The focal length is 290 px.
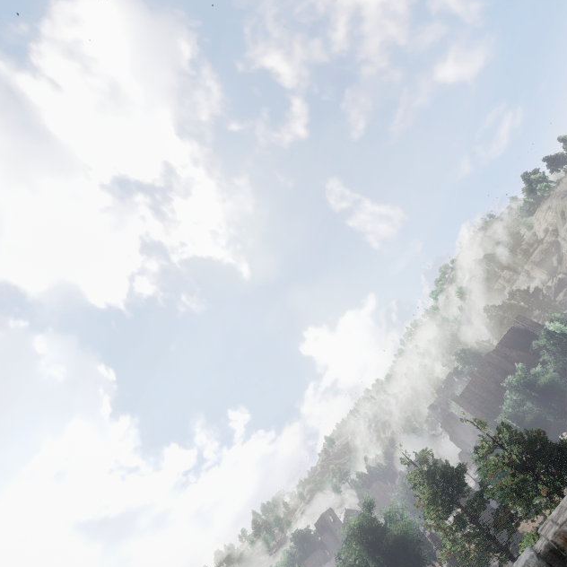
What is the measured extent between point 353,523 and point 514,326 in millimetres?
47785

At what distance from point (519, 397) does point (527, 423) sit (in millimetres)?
3690

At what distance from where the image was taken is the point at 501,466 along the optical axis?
12751 millimetres

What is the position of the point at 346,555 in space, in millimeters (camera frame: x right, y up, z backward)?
(7031, -30240, -31804)

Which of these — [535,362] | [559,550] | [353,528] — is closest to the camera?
[559,550]

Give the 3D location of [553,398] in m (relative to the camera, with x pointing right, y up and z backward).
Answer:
(34.85, -14.89, -36.93)

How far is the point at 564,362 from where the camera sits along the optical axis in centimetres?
3844

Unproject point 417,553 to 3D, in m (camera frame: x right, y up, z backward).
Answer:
(14.03, -28.30, -29.96)

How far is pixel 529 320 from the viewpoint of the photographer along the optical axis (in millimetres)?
52064

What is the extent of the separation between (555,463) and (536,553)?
8.22 m

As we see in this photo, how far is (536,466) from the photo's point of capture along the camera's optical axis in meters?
11.7

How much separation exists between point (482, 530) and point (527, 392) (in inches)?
1139

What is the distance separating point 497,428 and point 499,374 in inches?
1718

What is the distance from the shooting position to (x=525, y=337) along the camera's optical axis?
55.4 metres

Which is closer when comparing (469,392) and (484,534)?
(484,534)

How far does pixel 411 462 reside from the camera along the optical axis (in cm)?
2199

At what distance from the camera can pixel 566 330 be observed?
124 ft

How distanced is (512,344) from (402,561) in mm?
44636

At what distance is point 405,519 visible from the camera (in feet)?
104

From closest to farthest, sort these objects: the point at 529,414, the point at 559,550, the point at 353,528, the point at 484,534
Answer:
1. the point at 559,550
2. the point at 484,534
3. the point at 353,528
4. the point at 529,414

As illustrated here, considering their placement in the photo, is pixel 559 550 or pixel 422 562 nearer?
pixel 559 550

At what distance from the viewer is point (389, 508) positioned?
32.8m
